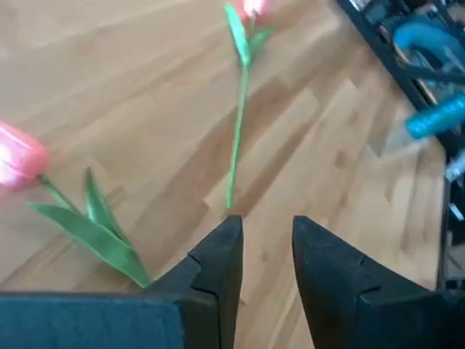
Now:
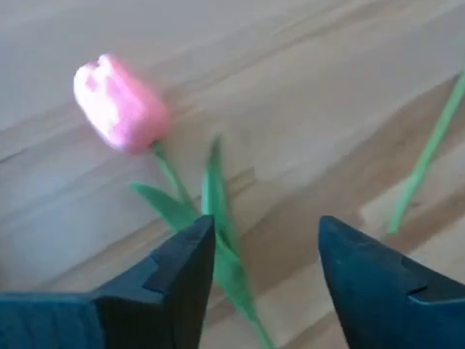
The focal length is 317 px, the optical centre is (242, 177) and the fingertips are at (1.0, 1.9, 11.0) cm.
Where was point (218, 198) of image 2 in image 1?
[103, 210]
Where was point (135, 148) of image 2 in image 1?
[27, 180]
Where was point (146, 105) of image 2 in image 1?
[32, 147]
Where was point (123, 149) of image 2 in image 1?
[16, 183]
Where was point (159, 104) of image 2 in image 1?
[40, 146]
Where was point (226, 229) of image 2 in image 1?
[117, 230]
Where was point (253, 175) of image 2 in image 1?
[123, 191]
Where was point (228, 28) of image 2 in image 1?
[76, 91]
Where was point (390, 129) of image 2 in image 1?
[206, 144]
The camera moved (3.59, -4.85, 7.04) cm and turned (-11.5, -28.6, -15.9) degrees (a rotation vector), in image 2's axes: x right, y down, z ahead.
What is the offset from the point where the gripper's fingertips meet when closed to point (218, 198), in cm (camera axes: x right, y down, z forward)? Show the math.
Match in image 1: (103, 210)
Lens distortion: small
Corrected for the turn = (103, 210) rotated by (11.5, 28.6, 15.9) degrees = (273, 130)
Shift in y = 130 − 198 = -68 px
Pixels from centre = 130 − 177 = -47 px
Depth = (focal length × move down − pixels from centre × move ahead) ÷ shift = (317 × (-4.85) − (-47) × 7.04) ÷ (-68) = (-1537.45 − (-330.88)) ÷ (-68) = -1206.57 ÷ (-68) = 17.7 cm
Right of the camera = (x − centre x) × depth ÷ focal length = (218 − 242) × 17.7 ÷ 317 = -1.3 cm
Down from the camera = (y − centre y) × depth ÷ focal length = (198 − 177) × 17.7 ÷ 317 = 1.2 cm
From the fingertips = (right, down, depth) − fingertips = (-1.3, 1.2, 17.7) − (1.0, 1.9, 11.0) = (-2.3, -0.7, 6.7) cm
Between the fingers? no
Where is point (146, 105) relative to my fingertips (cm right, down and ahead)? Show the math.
Match in image 1: (32, 147)
Lens distortion: small
Corrected for the turn = (32, 147) rotated by (11.5, 28.6, 15.9) degrees = (230, 60)
Shift in x = 230 − 146 = 84 px
Pixels from centre = 230 − 242 = -12 px
Depth = (focal length × move right − pixels from centre × move ahead) ÷ shift = (317 × 3.59 − (-12) × 7.04) ÷ 84 = (1138.03 − (-84.48)) ÷ 84 = 1222.51 ÷ 84 = 14.6 cm
Right of the camera = (x − centre x) × depth ÷ focal length = (146 − 242) × 14.6 ÷ 317 = -4.4 cm
Down from the camera = (y − centre y) × depth ÷ focal length = (105 − 177) × 14.6 ÷ 317 = -3.3 cm
From the fingertips = (right, down, depth) − fingertips = (-4.4, -3.3, 14.6) − (1.0, 1.9, 11.0) = (-5.4, -5.2, 3.6) cm
Between the fingers? no
